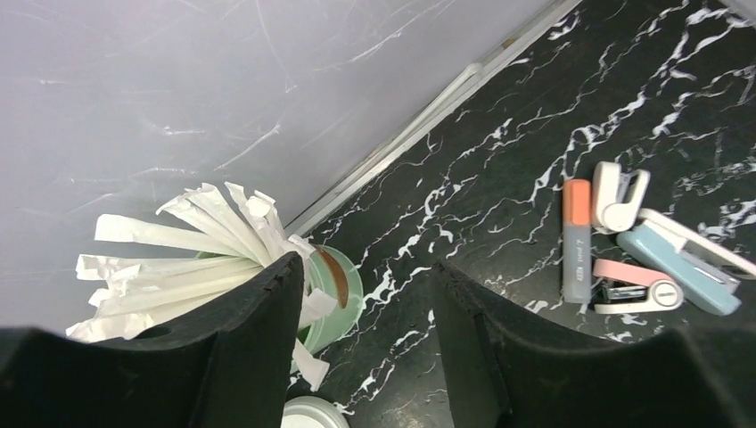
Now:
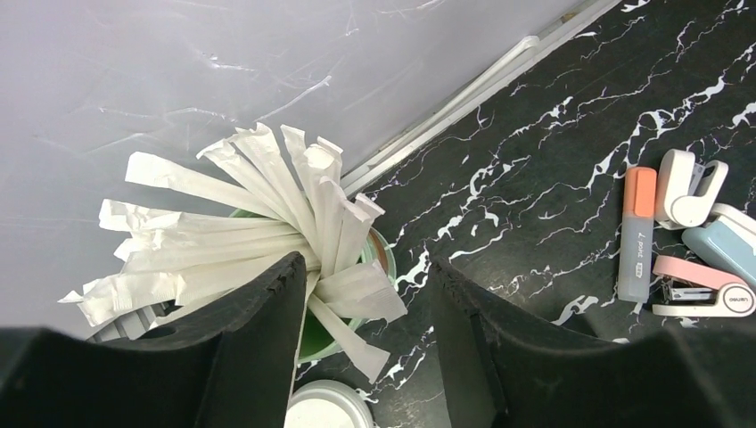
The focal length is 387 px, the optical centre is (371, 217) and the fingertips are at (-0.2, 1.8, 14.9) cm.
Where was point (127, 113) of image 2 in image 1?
[95, 180]
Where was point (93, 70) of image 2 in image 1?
[61, 152]
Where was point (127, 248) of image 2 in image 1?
[99, 297]
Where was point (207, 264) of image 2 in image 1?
[172, 302]
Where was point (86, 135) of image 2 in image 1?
[60, 201]
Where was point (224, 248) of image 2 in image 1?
[186, 288]
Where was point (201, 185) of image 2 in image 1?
[162, 236]
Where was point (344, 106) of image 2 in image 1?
[299, 146]
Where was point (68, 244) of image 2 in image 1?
[52, 292]
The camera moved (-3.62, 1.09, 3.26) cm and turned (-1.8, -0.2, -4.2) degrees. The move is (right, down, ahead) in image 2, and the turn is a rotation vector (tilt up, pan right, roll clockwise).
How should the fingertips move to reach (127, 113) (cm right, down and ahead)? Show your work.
Same point in image 1: (95, 180)
Lens distortion: small
Corrected for the turn = (95, 180) rotated by (1.8, 0.2, 4.2) degrees = (100, 148)
Parallax in y = 148 - 113 = 35 px
Pixels from centre = 148 - 217 = -69 px
Depth = (focal length × move down - pixels from centre × move ahead) / parallax = (387 × 1.09 - (-69) × 3.26) / 35 = (421.83 - (-224.94)) / 35 = 646.77 / 35 = 18.5 cm
Right of the camera = (x - centre x) × depth / focal length = (127 - 371) × 18.5 / 387 = -11.7 cm
Down from the camera = (y - centre y) × depth / focal length = (113 - 217) × 18.5 / 387 = -5.0 cm
From the fingertips = (right, down, depth) - fingertips = (-11.7, -5.0, 18.5) - (-0.2, 1.8, 14.9) = (-11.5, -6.8, 3.6) cm
Between the fingers? no
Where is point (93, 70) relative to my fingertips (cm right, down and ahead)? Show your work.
Same point in image 1: (61, 152)
Lens distortion: small
Corrected for the turn = (61, 152) rotated by (1.8, 0.2, 4.2) degrees = (67, 117)
Parallax in y = 117 - 70 = 47 px
Pixels from centre = 117 - 217 = -100 px
Depth = (focal length × move down - pixels from centre × move ahead) / parallax = (387 × 1.09 - (-100) × 3.26) / 47 = (421.83 - (-326)) / 47 = 747.83 / 47 = 15.9 cm
Right of the camera ≈ -11.6 cm
Down from the camera ≈ -6.1 cm
From the fingertips = (right, down, depth) - fingertips = (-11.6, -6.1, 15.9) - (-0.2, 1.8, 14.9) = (-11.4, -7.9, 1.0) cm
Between the fingers? no
